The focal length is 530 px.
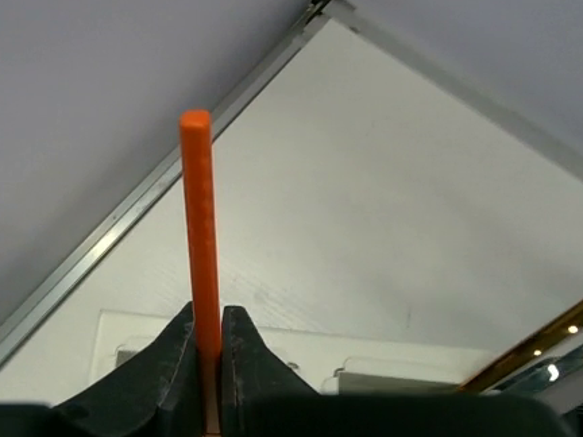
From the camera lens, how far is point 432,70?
0.484 meters

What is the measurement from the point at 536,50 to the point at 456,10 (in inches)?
2.74

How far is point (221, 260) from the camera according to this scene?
1.205 ft

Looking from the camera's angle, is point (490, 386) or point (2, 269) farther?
point (2, 269)

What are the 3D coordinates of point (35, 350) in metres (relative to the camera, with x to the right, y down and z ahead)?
(-0.165, 0.085, 0.320)

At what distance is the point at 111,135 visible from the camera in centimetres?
33.5

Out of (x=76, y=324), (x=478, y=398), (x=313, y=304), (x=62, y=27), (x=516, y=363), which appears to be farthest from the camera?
(x=313, y=304)

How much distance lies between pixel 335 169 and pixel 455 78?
15.4 centimetres

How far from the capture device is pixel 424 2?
46.3 centimetres

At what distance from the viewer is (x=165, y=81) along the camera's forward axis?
0.357 m

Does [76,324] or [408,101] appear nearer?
[76,324]

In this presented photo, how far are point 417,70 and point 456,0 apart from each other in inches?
2.40

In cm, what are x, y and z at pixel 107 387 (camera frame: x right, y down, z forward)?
(-3.0, 2.8, 8.3)

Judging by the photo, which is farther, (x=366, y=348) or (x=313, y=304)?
(x=313, y=304)

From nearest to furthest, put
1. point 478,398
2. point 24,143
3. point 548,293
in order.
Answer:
point 478,398, point 24,143, point 548,293

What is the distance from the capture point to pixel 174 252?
0.365 m

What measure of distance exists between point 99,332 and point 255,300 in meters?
0.163

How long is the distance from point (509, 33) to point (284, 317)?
11.25 inches

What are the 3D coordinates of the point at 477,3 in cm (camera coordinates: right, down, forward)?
(14.3, -16.7, 43.7)

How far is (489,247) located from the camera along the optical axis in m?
0.412

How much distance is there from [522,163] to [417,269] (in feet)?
0.455

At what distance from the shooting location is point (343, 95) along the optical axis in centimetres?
45.0

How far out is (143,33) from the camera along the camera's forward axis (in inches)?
11.92
